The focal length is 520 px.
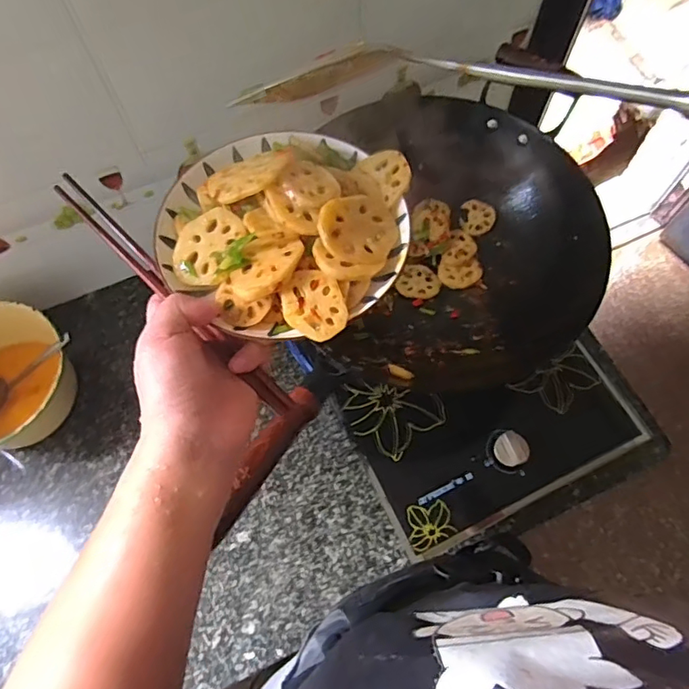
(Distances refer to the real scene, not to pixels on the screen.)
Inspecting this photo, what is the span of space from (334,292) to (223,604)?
18.20 inches

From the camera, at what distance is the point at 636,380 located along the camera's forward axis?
4.660ft

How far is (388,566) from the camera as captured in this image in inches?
25.26

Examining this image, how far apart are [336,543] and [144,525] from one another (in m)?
0.410

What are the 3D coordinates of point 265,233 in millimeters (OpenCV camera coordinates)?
(-53, -74, 346)

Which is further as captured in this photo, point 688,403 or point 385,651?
point 688,403

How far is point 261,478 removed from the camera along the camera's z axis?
1.349ft

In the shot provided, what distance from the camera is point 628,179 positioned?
1.765 metres

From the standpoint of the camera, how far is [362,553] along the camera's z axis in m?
0.647

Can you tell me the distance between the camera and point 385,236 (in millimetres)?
370

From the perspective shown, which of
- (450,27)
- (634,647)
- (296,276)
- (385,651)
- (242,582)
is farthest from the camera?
(450,27)

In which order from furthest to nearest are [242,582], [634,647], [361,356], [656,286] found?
[656,286], [242,582], [361,356], [634,647]

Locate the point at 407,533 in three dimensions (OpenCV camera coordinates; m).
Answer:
(0.071, 0.213, 0.586)

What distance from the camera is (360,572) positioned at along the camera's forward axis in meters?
0.638

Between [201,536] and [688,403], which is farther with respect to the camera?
[688,403]

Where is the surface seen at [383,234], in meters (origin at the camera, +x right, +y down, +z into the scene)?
(0.028, -0.078, 0.370)

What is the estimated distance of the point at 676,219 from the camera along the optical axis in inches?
62.57

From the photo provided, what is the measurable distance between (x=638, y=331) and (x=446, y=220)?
3.459ft

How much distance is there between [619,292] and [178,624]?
5.242 ft

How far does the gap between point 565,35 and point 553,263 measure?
0.379 m

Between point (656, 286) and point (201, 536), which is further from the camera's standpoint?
point (656, 286)

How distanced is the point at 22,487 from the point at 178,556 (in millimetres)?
529

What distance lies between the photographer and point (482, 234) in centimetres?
65.4
